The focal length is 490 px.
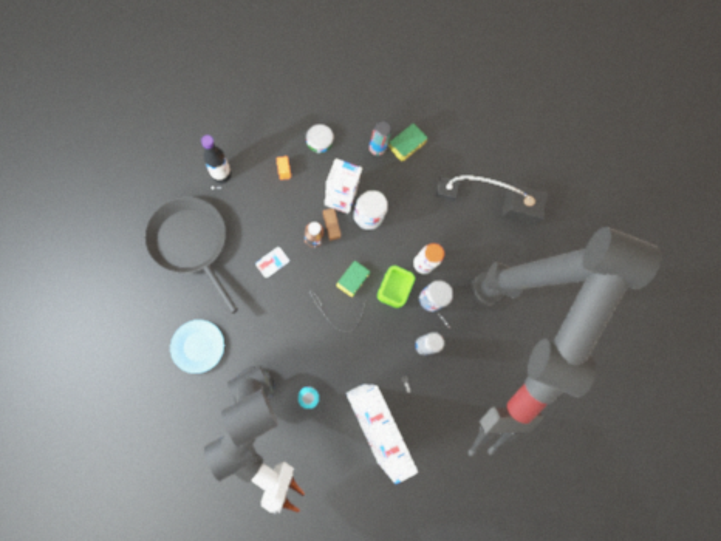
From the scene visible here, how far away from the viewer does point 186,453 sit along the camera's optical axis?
1.347 meters

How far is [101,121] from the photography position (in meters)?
1.534

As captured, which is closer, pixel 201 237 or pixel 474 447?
pixel 474 447

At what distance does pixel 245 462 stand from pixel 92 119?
3.903 feet

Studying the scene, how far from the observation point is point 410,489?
1.388 m

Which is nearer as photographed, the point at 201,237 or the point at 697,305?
the point at 201,237

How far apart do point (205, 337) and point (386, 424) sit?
60.8cm

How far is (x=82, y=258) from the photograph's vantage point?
4.702 feet

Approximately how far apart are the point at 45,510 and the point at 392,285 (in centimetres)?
113.6

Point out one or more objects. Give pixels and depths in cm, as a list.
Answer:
- box (381,432): 113.2 cm
- tray (395,286): 150.8 cm
- sponge (407,141): 159.2 cm
- can (437,296): 140.5 cm

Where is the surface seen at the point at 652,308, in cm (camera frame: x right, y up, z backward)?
(91.9, -11.9, -158.0)

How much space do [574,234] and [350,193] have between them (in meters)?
0.763

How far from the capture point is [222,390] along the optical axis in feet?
4.571

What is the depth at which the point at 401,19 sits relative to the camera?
1.729 metres

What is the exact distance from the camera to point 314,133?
1.560 m

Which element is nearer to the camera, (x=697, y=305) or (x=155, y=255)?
(x=155, y=255)

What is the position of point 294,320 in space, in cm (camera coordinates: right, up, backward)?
(-19.9, -15.1, -145.8)

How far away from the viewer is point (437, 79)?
1.688 metres
